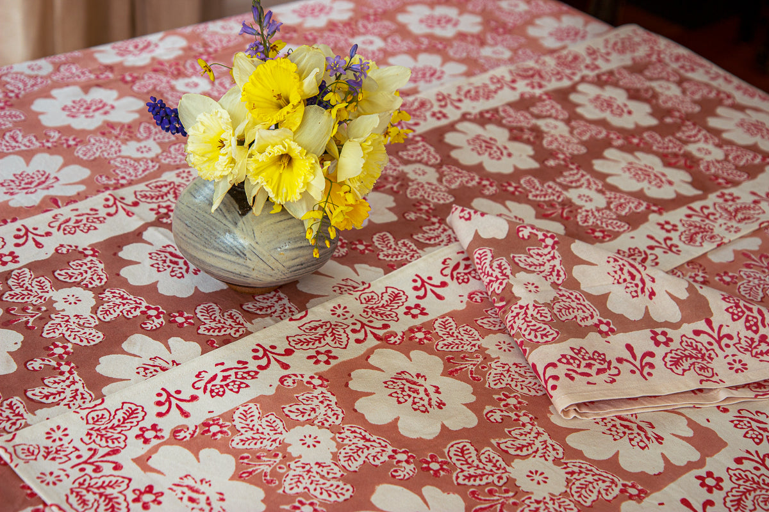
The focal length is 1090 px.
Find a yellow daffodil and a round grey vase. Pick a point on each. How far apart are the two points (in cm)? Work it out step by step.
Yellow daffodil: at (215, 139), depth ≈ 88.8 cm
Round grey vase: at (243, 240), depth ≈ 93.4 cm
Difference across the image ≈ 8.4 cm
Depth difference = 93.4 − 88.8 = 4.6 cm
Total distance = √(difference across the image² + depth difference²) = √(8.4² + 4.6²) = 9.6 cm
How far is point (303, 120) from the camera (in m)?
0.882
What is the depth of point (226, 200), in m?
0.938
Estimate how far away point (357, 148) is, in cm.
88.7
